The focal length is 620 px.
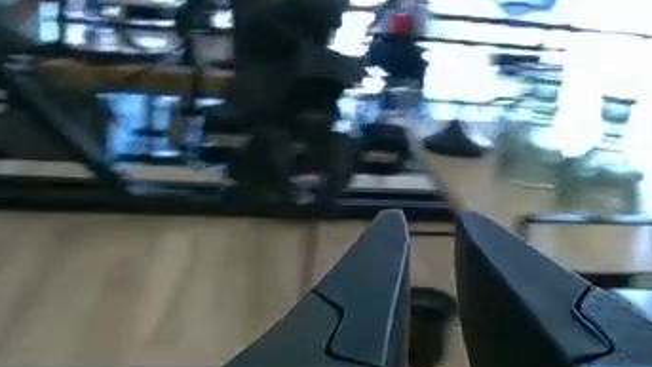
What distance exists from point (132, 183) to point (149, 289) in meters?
0.203

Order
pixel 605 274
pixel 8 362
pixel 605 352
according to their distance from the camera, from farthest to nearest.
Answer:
pixel 8 362, pixel 605 274, pixel 605 352

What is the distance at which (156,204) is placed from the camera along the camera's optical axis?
2.544 feet

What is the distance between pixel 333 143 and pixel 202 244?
26.0 centimetres

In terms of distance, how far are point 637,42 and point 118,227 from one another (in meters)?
4.144

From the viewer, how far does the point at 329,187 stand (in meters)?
0.524

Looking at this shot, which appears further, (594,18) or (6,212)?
(594,18)

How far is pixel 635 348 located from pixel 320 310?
0.033 meters

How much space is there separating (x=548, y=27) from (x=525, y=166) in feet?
12.632

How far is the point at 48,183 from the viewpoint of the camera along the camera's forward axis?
2.621 ft

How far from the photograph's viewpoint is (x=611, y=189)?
447mm

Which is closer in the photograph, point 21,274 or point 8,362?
point 8,362

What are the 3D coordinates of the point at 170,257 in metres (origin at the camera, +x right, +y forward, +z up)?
(-0.162, 0.676, -0.077)

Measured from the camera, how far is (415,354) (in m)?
0.262

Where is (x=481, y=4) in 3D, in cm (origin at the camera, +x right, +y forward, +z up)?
(102.7, 392.0, 117.4)

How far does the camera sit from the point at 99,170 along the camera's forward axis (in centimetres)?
75.3

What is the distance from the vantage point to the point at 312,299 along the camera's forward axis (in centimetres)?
7.4

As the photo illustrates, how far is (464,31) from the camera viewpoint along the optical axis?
156.10 inches

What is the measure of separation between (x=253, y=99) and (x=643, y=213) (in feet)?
1.065

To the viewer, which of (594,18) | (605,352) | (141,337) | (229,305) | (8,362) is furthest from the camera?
(594,18)

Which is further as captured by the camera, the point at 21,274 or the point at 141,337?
the point at 21,274

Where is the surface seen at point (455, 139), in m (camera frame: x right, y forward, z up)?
(0.127, 0.594, 0.043)

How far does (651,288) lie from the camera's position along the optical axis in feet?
1.195
